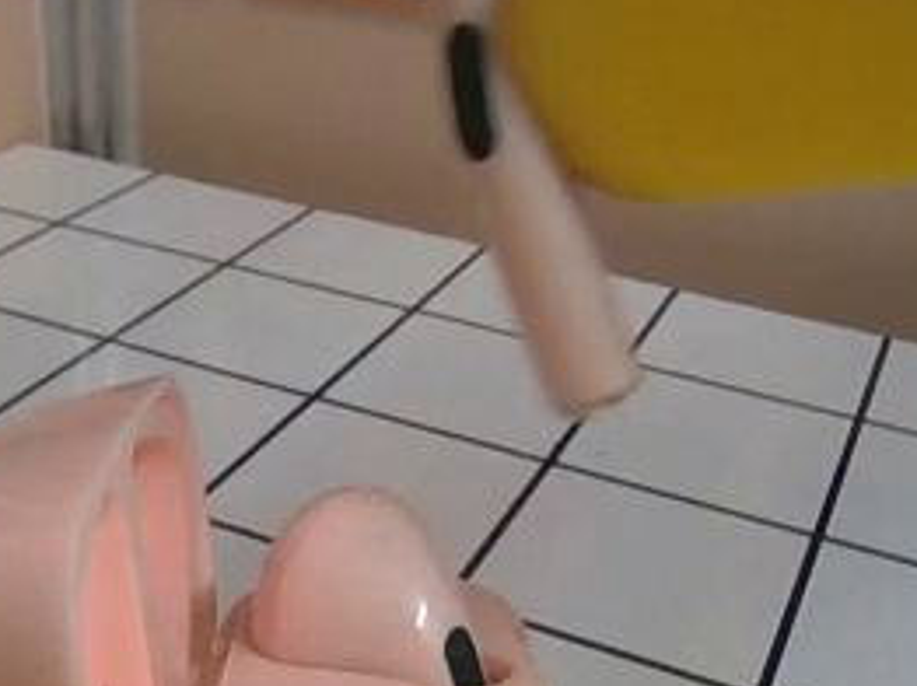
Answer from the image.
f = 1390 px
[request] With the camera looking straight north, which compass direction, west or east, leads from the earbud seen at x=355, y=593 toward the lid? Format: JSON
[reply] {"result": "west"}
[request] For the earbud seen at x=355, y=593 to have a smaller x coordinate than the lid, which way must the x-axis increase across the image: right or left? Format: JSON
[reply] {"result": "left"}
